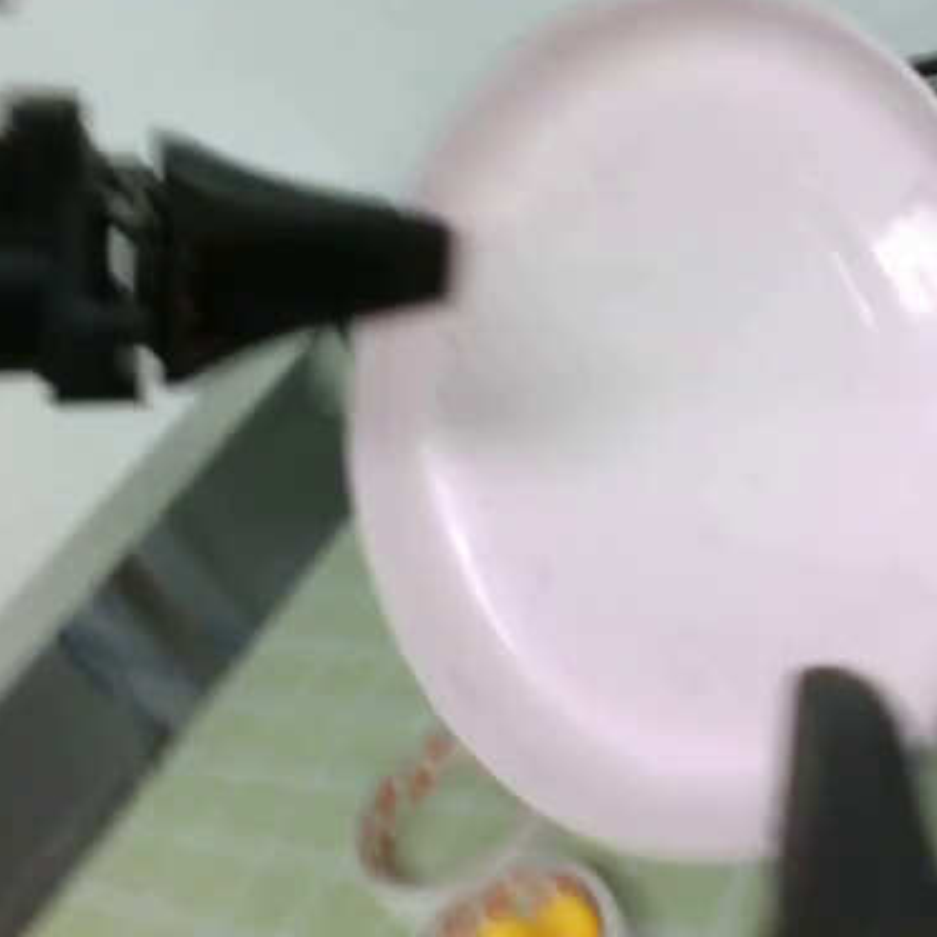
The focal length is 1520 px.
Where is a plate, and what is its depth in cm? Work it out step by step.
Position in the image: (709, 444)
Edges: (547, 814), (862, 34)
Span in the image = √((862 − 547)² + (814 − 34)²) = 841 px
Actual span ≈ 19.1 cm
Distance from the camera = focal length × actual span ÷ span in the image = 1520 × 19.1 ÷ 841 = 34.5 cm
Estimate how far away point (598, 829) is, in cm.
35.1
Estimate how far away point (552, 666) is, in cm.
38.4
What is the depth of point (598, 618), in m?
0.38
